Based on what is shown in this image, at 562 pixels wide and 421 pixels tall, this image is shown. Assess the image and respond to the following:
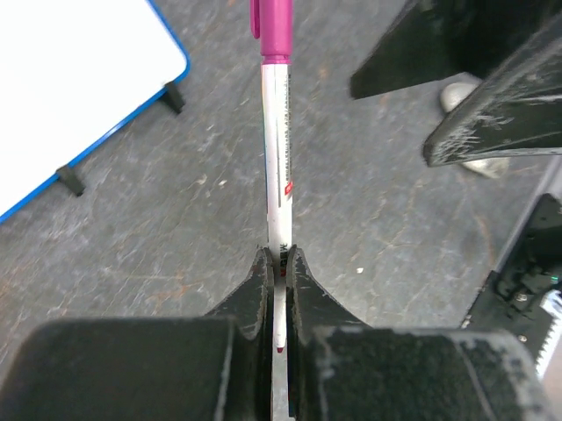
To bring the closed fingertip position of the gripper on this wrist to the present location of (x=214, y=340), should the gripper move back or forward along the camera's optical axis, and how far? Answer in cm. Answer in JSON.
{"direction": "back", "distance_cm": 10.9}

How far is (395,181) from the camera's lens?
19.06 inches

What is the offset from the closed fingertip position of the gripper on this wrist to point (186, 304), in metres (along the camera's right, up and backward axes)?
(-0.107, -0.083, -0.228)

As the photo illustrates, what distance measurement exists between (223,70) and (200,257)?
255 mm

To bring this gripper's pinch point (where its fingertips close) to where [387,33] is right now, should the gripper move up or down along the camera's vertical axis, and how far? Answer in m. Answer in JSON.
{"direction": "up", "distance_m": 0.121}

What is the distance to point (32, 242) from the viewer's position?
1.172 ft

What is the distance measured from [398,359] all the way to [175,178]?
408 millimetres

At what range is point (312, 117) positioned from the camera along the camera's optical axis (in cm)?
48.0

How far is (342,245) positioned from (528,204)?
325 millimetres

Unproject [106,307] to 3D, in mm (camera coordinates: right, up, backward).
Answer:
(-188, -101, -358)

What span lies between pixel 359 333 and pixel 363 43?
58.4 centimetres

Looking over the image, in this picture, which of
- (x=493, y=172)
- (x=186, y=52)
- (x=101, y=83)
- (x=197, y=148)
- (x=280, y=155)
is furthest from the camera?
(x=493, y=172)

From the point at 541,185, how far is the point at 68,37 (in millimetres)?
678

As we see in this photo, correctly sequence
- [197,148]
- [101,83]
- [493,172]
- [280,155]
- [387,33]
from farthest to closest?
[493,172]
[197,148]
[101,83]
[387,33]
[280,155]

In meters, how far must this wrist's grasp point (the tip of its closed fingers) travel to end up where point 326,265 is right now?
0.286

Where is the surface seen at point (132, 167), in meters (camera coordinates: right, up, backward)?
(-0.181, 0.051, -0.402)

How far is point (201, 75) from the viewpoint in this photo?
456 millimetres

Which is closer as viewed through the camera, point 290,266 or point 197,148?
point 290,266

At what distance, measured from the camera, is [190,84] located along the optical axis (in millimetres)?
450

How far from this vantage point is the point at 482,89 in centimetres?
13.3

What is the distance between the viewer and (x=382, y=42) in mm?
196

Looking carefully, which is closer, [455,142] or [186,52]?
[455,142]

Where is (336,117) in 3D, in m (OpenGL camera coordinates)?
(0.072, 0.134, -0.490)

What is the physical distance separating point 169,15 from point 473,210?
0.515 meters

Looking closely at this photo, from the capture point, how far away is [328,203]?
450 mm

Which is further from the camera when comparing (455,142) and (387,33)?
(387,33)

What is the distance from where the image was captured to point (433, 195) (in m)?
0.493
